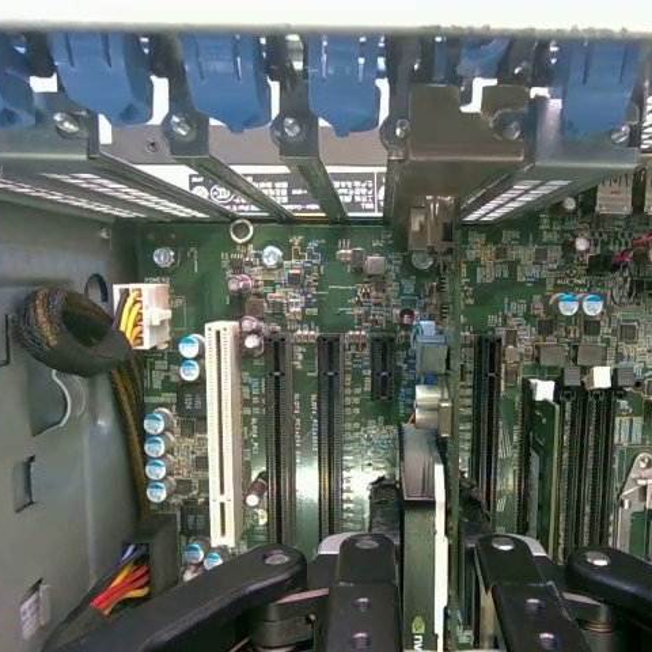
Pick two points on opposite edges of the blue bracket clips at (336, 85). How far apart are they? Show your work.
Real span ≈ 1.1 cm
Opposite edges: (309, 85), (376, 85)
Span in pixels = 376 - 309 = 67 px
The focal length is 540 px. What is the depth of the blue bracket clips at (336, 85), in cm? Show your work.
Depth = focal length · real span / span in pixels = 540 · 1.1 / 67 = 8.9 cm
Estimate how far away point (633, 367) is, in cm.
21.4
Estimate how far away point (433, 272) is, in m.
0.210
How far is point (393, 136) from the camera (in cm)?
9.9
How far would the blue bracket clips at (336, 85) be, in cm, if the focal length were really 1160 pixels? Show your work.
Depth = focal length · real span / span in pixels = 1160 · 1.1 / 67 = 19.0 cm
